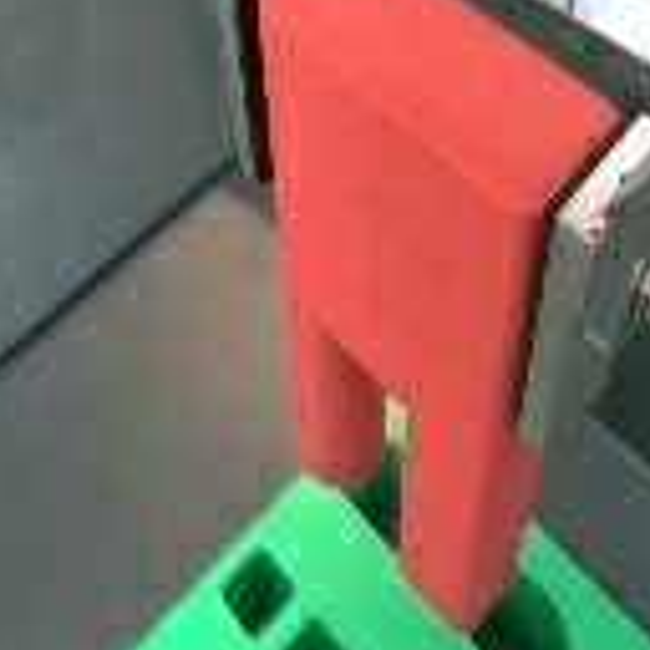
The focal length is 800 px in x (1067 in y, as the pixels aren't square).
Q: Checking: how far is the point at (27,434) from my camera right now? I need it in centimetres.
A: Approx. 47.8 cm.
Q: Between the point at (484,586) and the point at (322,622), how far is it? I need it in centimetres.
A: Approx. 19.5 cm.
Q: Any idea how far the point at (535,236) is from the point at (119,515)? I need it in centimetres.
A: Approx. 37.7 cm.
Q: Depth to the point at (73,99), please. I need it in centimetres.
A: Approx. 54.2 cm.
